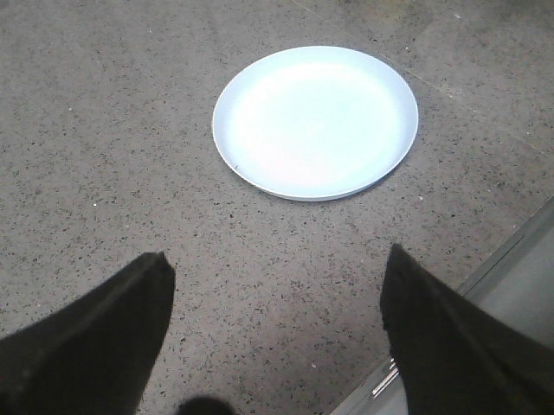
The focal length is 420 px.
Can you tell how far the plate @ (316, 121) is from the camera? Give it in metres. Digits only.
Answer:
0.401
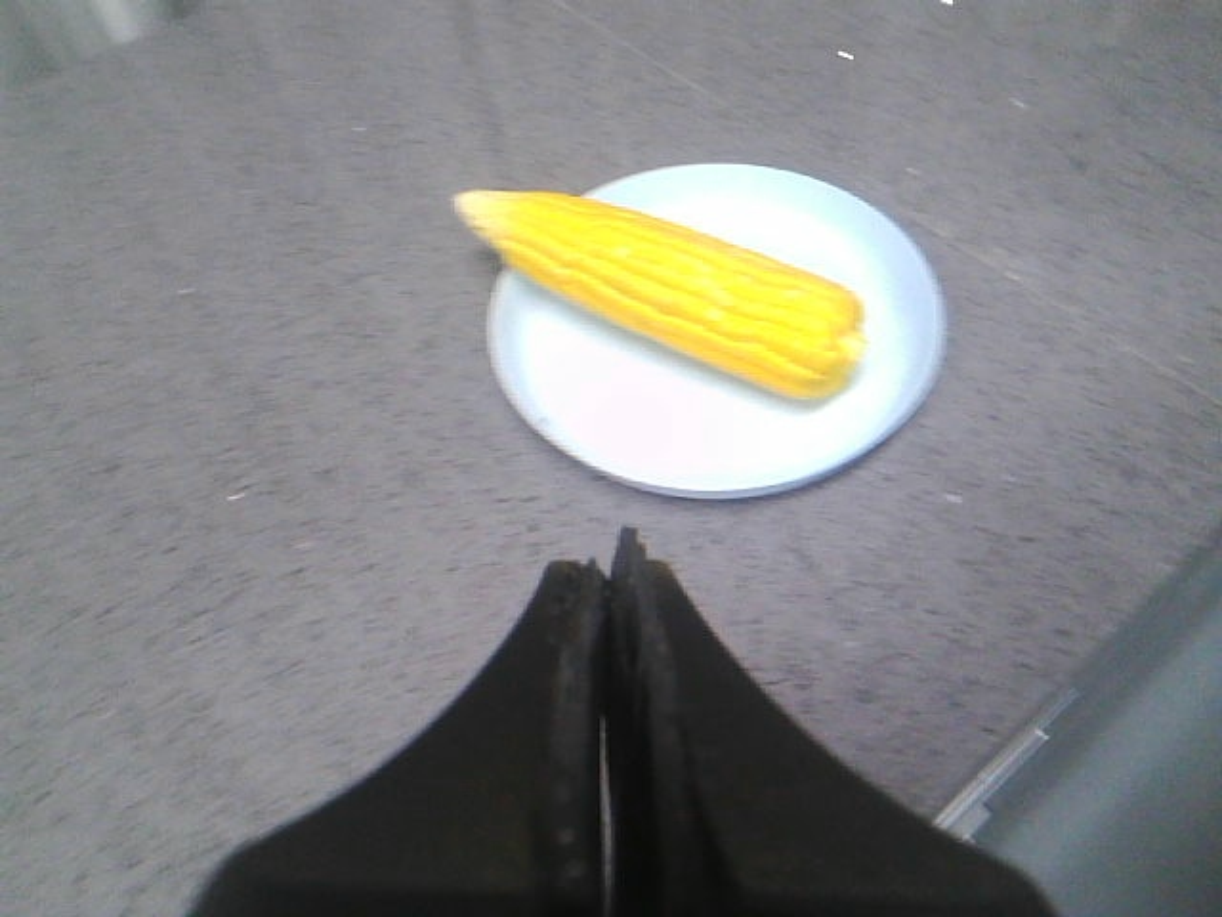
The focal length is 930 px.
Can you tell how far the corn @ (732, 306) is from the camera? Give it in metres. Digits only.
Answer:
0.350
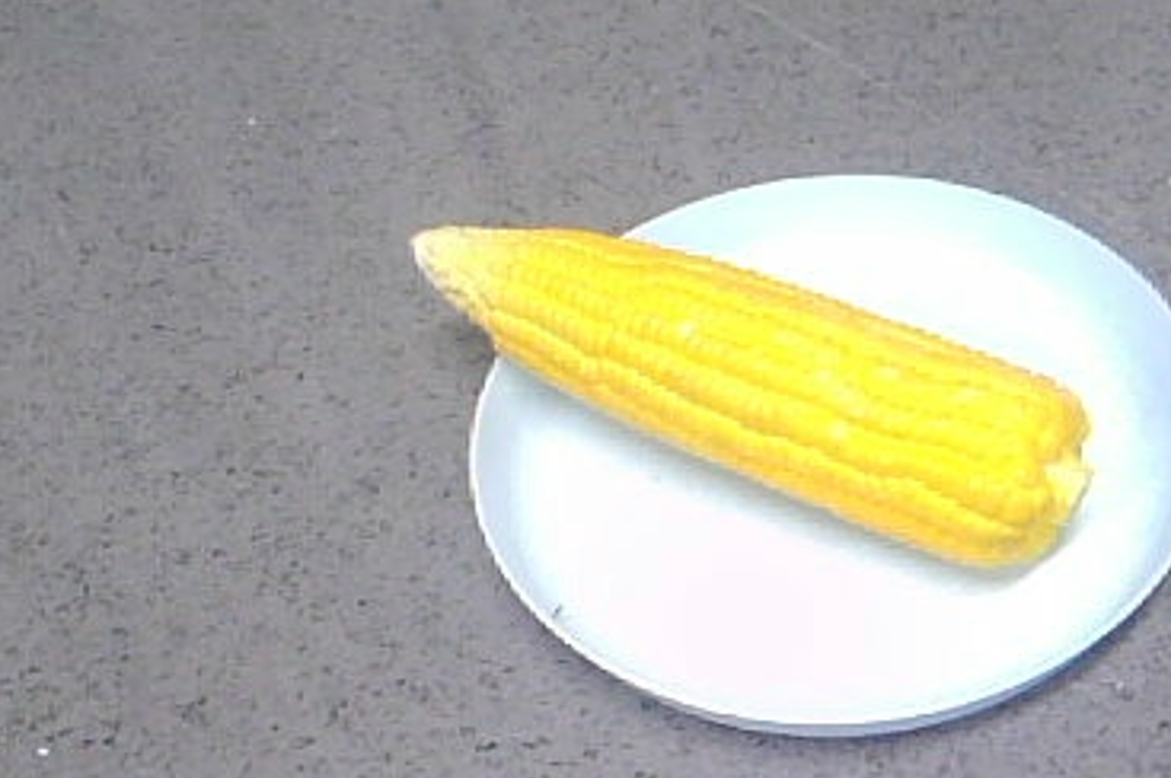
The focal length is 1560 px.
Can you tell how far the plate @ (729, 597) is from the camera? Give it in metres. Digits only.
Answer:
0.379
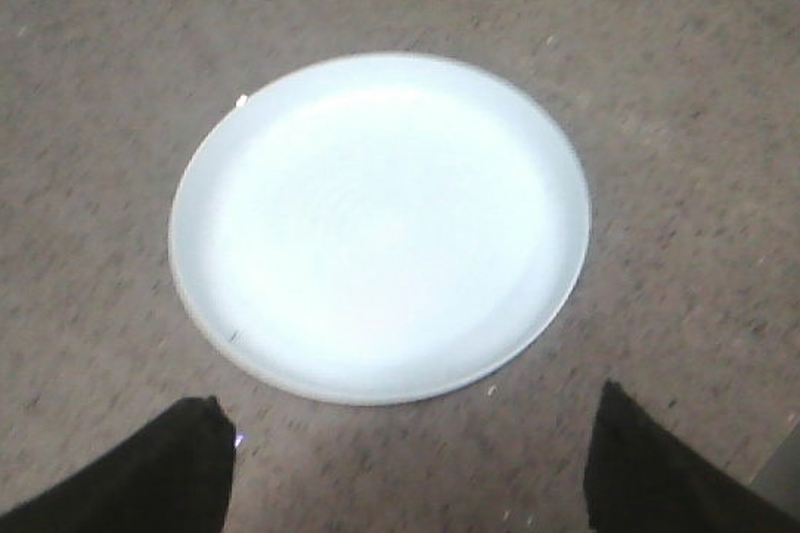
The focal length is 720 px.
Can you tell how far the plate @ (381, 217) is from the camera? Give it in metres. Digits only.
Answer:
0.336
